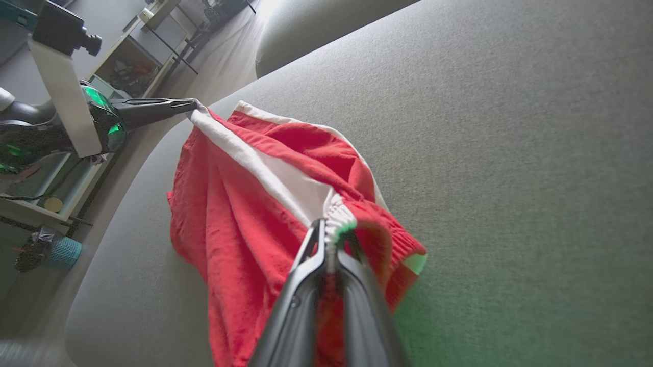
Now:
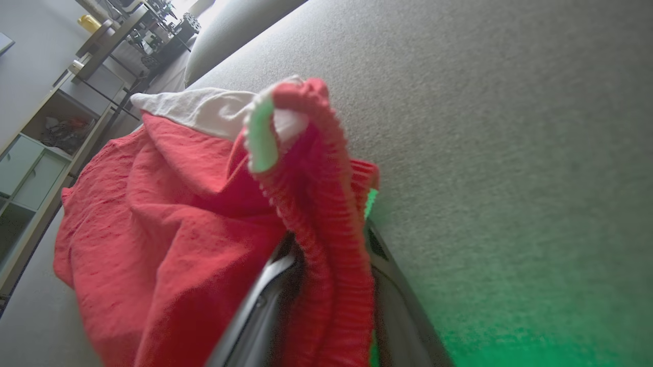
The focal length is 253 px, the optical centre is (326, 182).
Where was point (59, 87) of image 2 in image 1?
[129, 33]
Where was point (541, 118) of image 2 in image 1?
[529, 216]
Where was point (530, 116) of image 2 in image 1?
[523, 213]
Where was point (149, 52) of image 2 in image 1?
[212, 4]
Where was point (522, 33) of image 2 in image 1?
[542, 145]
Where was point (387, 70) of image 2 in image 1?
[441, 139]
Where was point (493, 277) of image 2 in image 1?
[470, 302]
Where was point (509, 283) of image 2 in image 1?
[478, 307]
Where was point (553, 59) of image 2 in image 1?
[553, 176]
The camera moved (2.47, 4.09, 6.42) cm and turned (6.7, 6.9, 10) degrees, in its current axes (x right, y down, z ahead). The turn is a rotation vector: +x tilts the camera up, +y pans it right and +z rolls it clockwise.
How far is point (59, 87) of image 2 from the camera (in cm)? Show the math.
In image 1: (129, 33)
Lens distortion: too large to triangulate
Estimated depth ~ 166.4 cm
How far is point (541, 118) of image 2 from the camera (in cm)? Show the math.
In image 1: (529, 216)
Lens distortion: small
Corrected for the turn = (529, 216) rotated by (-6.7, -6.9, -10) degrees = (491, 211)
Parallax in y = 211 - 118 = 93 px
Pixels from centre = 211 - 182 = 29 px
Depth = (focal length * move down - pixels from centre * move ahead) / parallax = (253 * 4.09 - 29 * 6.42) / 93 = (1034.77 - 186.18) / 93 = 848.59 / 93 = 9.1 cm
